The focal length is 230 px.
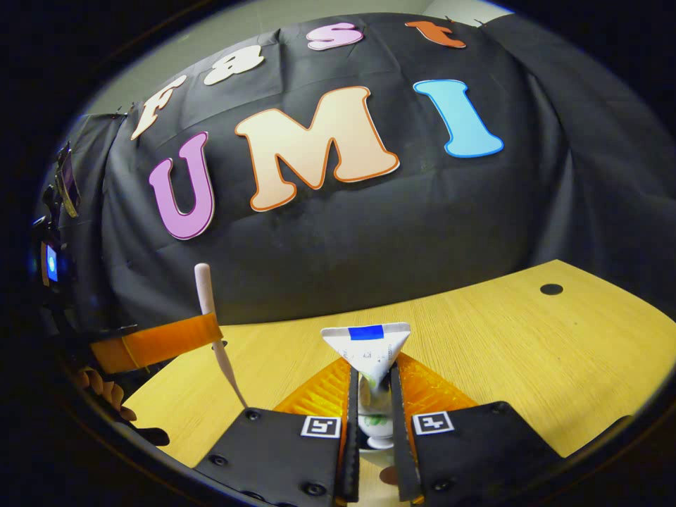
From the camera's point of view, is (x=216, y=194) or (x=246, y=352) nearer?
(x=246, y=352)

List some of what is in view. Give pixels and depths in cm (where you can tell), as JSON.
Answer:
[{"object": "white toothpaste tube", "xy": [370, 348]}, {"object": "wooden desktop", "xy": [517, 345], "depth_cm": 23.6}, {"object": "toothbrush", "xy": [206, 293]}]

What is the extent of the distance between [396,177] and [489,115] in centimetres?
34.4

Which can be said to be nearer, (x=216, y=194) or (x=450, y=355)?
(x=450, y=355)

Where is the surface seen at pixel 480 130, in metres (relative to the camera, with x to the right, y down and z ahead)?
(0.336, -0.355, 0.396)

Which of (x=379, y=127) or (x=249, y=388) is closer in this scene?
(x=249, y=388)

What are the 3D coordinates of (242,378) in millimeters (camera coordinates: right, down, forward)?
(-202, 276, 356)

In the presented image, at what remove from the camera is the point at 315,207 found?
49.5 cm

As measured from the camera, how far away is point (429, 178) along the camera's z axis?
17.60 inches

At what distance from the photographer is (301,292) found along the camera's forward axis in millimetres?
556

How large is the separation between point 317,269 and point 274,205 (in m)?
0.199

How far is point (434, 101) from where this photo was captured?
0.400 metres

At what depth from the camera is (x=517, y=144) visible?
382 millimetres

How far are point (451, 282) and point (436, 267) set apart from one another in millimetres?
60

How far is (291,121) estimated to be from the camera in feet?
1.472

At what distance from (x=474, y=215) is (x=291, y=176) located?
439mm

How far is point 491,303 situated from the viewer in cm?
38.3

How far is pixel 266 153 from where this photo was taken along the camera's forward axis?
0.472 metres
